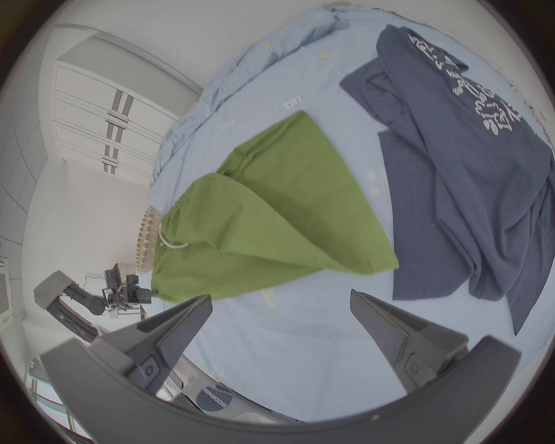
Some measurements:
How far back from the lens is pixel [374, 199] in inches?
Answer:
It's roughly 6 inches from the lens.
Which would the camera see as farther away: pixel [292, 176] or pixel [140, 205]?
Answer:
The more distant is pixel [140, 205].
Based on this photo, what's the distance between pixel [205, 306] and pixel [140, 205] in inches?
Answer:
The distance is about 143 inches.
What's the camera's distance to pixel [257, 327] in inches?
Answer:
Estimated at 8 inches.
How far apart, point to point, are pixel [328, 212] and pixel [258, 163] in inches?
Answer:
approx 6 inches
